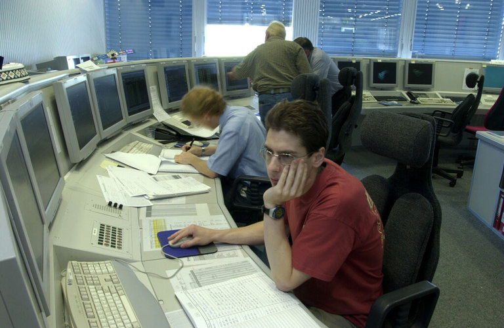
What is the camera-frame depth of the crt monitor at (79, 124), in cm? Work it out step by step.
Edge pixels: (68, 77), (86, 158)
True size across the line of sight ≈ 33.7 cm
Apparent size = √((86 − 68)² + (158 − 77)²) = 83 px
Focal length ≈ 390 px
Depth = focal length × true size / apparent size = 390 × 33.7 / 83 = 158.3 cm
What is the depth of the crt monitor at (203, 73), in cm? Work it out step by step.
Edge pixels: (216, 59), (216, 90)
True size across the line of sight ≈ 26.7 cm
Apparent size = 90 − 59 = 31 px
Depth = focal length × true size / apparent size = 390 × 26.7 / 31 = 335.9 cm
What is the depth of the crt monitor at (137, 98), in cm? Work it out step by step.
Edge pixels: (131, 65), (139, 121)
True size across the line of sight ≈ 35.8 cm
Apparent size = √((139 − 131)² + (121 − 65)²) = 57 px
Depth = focal length × true size / apparent size = 390 × 35.8 / 57 = 244.9 cm
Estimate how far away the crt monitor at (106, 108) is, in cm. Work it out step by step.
Edge pixels: (101, 69), (115, 135)
True size across the line of sight ≈ 34.6 cm
Apparent size = √((115 − 101)² + (135 − 69)²) = 67 px
Depth = focal length × true size / apparent size = 390 × 34.6 / 67 = 201.4 cm
